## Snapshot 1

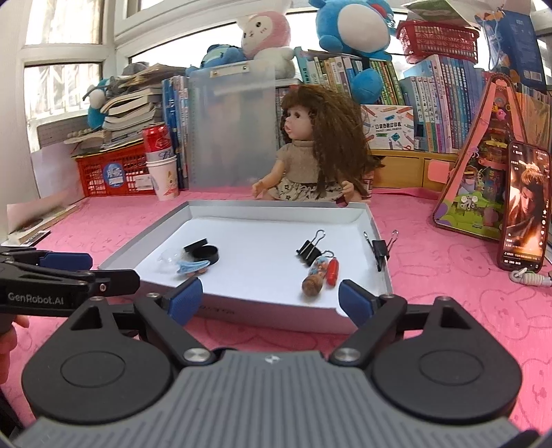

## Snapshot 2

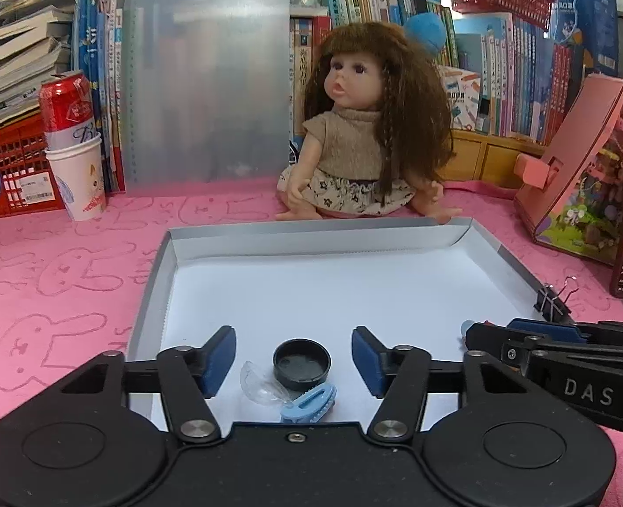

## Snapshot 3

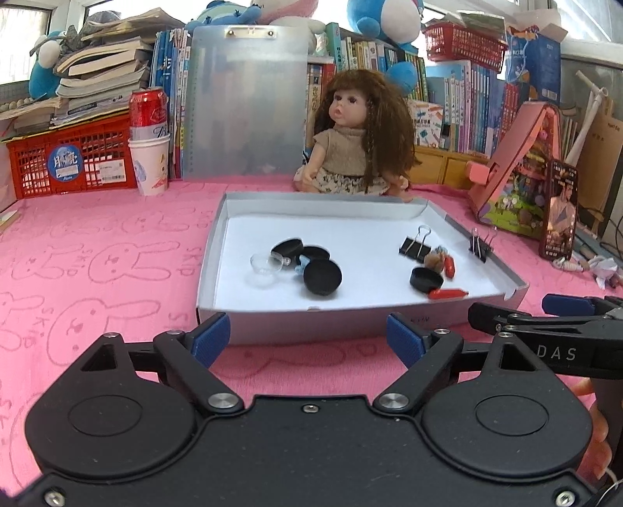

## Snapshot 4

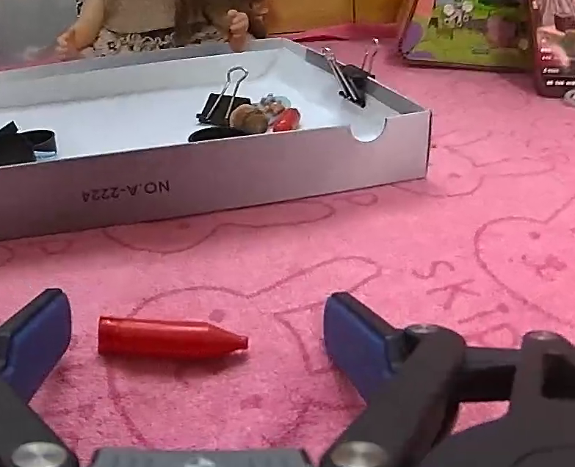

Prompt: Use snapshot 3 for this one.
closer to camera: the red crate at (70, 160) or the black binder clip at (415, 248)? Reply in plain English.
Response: The black binder clip, I think.

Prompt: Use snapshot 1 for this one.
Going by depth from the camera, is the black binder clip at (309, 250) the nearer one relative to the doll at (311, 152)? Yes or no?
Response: yes

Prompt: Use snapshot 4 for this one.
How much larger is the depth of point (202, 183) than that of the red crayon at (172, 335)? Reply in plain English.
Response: It's 78 mm farther away.

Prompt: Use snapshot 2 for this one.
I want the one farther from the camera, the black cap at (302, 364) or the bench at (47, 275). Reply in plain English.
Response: The bench is the farther one.

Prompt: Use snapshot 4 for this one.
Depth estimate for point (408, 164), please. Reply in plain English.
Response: Point (408, 164) sits about 269 mm away.

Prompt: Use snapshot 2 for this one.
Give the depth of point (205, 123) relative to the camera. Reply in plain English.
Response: Maybe 395 mm.

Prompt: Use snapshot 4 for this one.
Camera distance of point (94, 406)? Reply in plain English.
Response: Around 145 mm.

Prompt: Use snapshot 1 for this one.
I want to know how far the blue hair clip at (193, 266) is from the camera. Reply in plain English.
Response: Roughly 285 mm from the viewpoint.

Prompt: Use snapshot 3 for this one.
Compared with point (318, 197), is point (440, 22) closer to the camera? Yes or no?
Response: no

